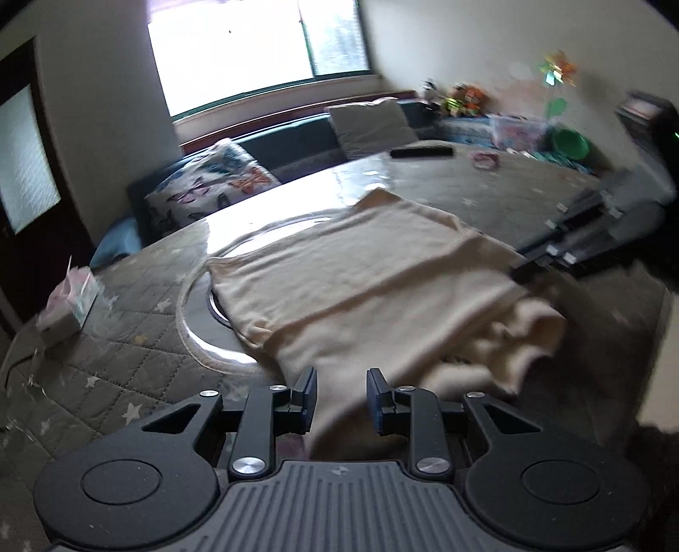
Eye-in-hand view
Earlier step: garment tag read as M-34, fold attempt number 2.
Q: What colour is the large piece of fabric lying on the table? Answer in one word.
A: Beige
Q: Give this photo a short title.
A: Robot grippers and cloth on a table
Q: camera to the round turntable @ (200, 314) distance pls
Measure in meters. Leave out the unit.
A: 0.32
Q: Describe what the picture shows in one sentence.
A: A gripper faces a piece of fabric spread on a table, with another robot arm reaching in from the right and a sofa under a bright window behind.
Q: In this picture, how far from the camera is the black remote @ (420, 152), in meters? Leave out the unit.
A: 0.67
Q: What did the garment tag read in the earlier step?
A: M-34
